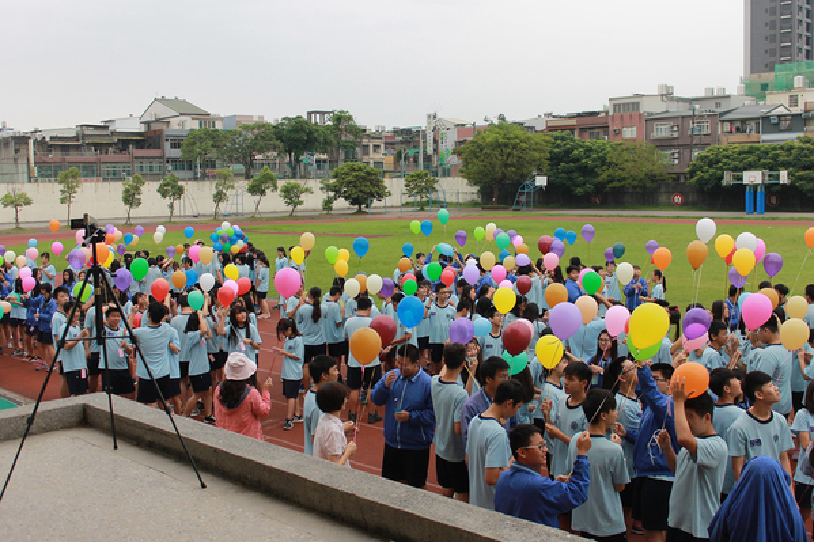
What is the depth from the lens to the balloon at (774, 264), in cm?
951.6
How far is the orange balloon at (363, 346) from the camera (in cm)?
534.0
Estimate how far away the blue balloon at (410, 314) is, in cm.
646.5
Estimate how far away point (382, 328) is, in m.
5.81
